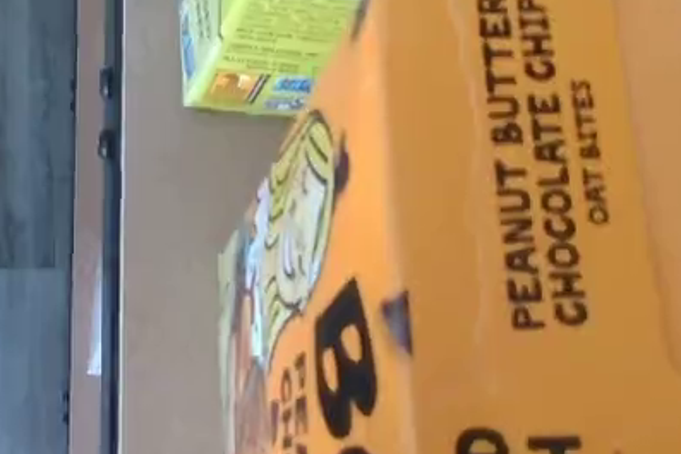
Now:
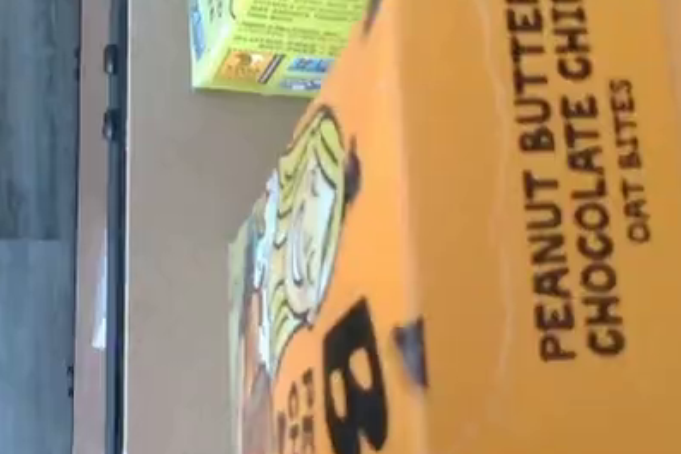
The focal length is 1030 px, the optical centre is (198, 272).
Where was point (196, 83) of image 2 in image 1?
[186, 102]
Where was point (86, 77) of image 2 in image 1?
[82, 104]
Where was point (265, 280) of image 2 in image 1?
[256, 279]
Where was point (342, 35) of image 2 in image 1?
[323, 55]
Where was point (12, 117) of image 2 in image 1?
[9, 148]
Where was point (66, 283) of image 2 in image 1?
[61, 311]
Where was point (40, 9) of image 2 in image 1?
[36, 43]
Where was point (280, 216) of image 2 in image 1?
[271, 219]
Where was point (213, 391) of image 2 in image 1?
[204, 394]
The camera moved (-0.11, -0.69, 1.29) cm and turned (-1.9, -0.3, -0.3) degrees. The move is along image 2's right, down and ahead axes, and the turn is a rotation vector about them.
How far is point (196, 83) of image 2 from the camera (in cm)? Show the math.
Same point in image 1: (186, 102)
Lens distortion: small
Without the rotation = (186, 102) rotated by (1.9, 0.3, 0.3) degrees = (192, 67)
Shift in y = 67 − 83 = -16 px
Pixels from centre = 67 − 272 = -205 px
Depth = (focal length × move down − pixels from centre × move ahead) ÷ shift = (1030 × (-0.69) − (-205) × 1.29) ÷ (-16) = (-710.7 − (-264.45)) ÷ (-16) = -446.25 ÷ (-16) = 27.9 cm
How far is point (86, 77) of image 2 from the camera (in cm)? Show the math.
Same point in image 1: (82, 104)
Lens distortion: small
Without the rotation = (82, 104) rotated by (1.9, 0.3, 0.3) degrees = (88, 68)
Shift in y = 68 − 77 = -9 px, too small to triangulate
Depth ≈ 95.4 cm
